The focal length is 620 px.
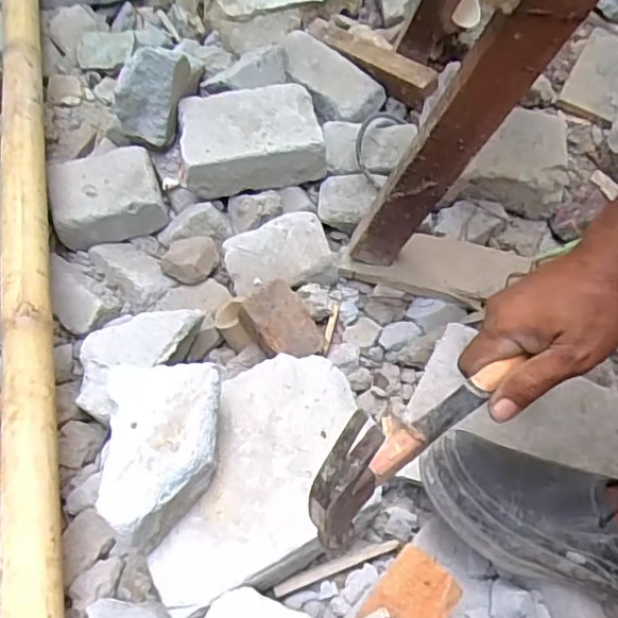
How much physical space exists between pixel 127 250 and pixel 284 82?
35.5 centimetres

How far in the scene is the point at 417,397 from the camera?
2.213 feet

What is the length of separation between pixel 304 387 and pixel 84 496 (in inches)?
10.68

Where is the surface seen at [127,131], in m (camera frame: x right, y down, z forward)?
(-0.273, -0.268, 0.933)

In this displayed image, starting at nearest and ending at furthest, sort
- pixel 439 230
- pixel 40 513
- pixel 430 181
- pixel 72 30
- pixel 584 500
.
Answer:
pixel 584 500, pixel 40 513, pixel 430 181, pixel 439 230, pixel 72 30

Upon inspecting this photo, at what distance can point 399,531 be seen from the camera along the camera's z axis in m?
0.64

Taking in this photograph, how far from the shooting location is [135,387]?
58.8 cm

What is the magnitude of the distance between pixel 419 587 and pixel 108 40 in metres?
0.97

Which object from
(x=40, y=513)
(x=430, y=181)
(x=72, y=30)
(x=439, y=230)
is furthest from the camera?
(x=72, y=30)

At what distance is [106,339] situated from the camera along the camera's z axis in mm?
724

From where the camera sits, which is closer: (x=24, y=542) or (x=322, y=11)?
(x=24, y=542)

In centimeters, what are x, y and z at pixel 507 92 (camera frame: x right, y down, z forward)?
(18.2, -19.8, 55.8)

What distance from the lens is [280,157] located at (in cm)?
86.0

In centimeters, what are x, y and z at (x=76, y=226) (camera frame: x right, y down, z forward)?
(-32.3, -11.5, 86.4)

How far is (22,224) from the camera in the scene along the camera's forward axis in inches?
28.94

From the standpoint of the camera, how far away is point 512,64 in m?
0.53

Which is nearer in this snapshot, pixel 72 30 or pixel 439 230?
pixel 439 230

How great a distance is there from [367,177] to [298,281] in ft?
0.60

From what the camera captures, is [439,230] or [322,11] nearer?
[439,230]

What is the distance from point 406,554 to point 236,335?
1.316 ft

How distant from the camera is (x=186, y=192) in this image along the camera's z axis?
917mm

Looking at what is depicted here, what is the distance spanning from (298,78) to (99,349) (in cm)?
53.2

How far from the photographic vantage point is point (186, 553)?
568mm
